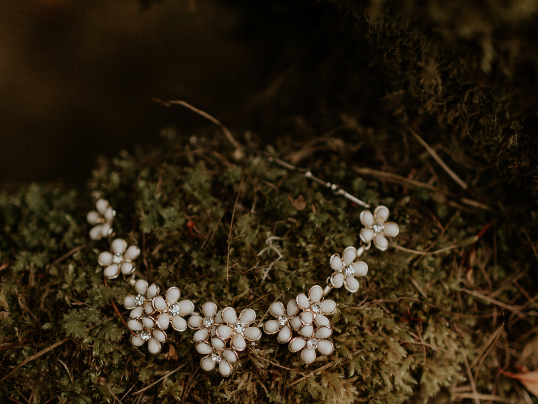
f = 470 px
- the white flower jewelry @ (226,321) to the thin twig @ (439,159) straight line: 5.9 in.
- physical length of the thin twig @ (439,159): 1.9 in.
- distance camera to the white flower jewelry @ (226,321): 9.0 in.
